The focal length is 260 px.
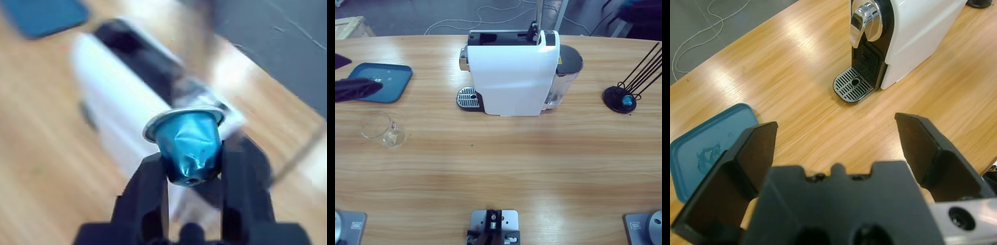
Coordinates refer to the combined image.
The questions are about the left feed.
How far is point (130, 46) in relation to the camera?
308mm

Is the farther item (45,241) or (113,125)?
(45,241)

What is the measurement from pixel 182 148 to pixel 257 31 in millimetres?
2090

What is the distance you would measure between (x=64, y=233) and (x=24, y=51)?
15.47 inches

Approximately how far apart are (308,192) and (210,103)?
0.331 m

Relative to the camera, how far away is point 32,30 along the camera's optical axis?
2.047 feet

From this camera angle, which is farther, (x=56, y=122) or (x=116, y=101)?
(x=56, y=122)

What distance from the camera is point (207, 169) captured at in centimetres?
10.4

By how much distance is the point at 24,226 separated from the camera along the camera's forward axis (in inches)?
15.45

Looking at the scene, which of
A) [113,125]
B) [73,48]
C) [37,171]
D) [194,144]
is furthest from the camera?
[73,48]

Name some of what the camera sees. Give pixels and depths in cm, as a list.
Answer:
- shiny blue capsule [188,147]: 10.5 cm

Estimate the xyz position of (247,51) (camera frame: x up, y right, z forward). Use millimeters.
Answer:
(491, 585, 1842)

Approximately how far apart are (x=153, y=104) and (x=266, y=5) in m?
2.248

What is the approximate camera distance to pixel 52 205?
0.415 m

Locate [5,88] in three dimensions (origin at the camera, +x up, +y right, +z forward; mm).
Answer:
(62, -295, 537)

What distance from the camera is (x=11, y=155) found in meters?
0.458

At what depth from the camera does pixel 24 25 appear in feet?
2.075

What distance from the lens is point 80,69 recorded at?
1.083 feet
